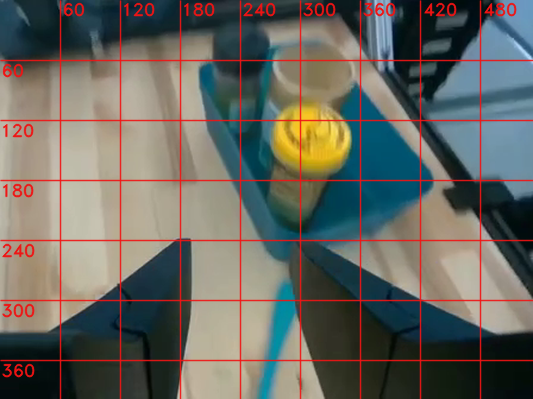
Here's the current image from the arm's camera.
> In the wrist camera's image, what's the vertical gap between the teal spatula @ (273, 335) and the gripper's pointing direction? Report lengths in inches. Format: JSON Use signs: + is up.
{"up_in": -5.5}
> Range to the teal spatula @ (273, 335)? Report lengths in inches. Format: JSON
{"result_in": 11.0}
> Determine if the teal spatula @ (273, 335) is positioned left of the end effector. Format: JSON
{"result": false}
